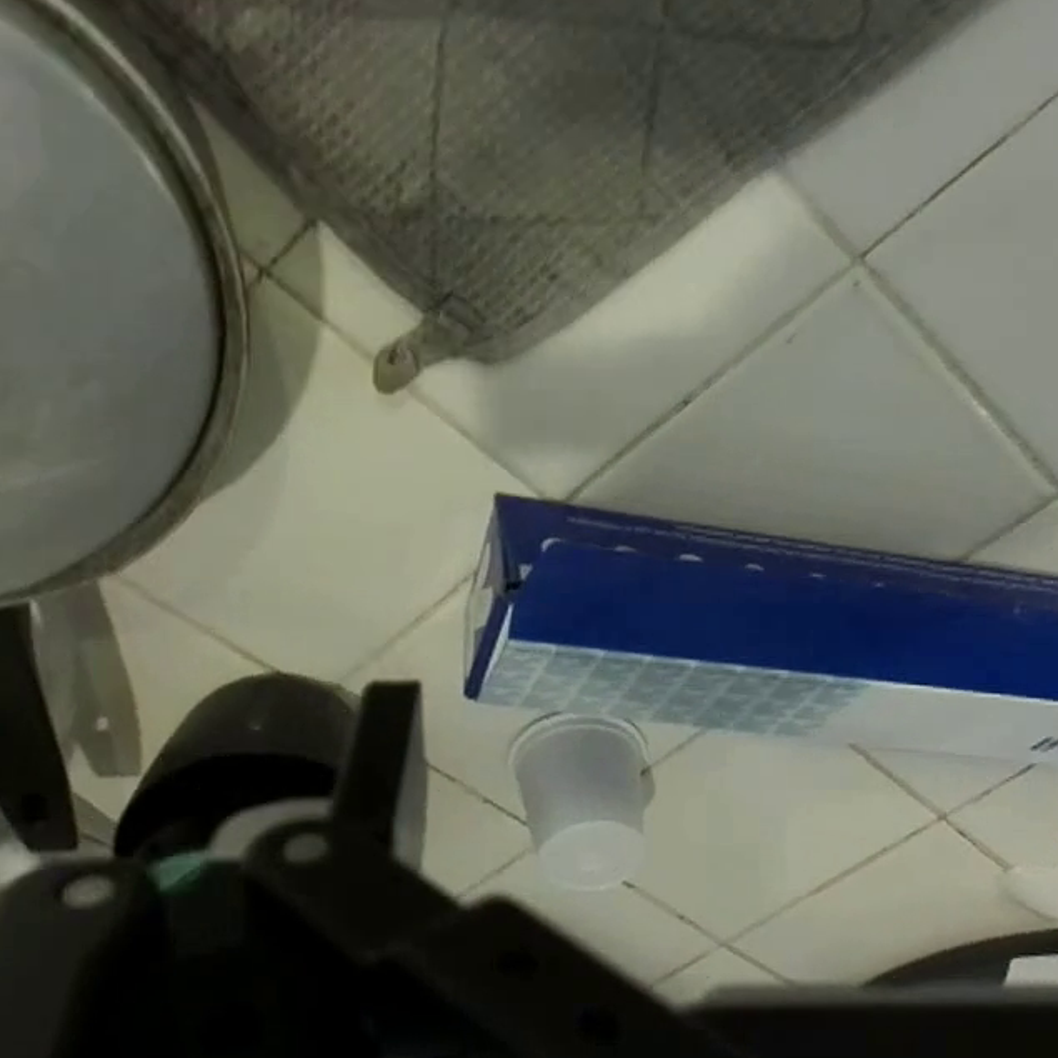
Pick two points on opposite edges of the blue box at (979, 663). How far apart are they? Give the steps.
Physical size ≈ 6.1 cm
Edge pixels: (966, 753), (993, 569)
Size in pixels = √((993 - 966)² + (753 - 569)²) = 186 px
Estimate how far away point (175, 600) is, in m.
0.39
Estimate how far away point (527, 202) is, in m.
0.31
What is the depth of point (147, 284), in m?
0.26
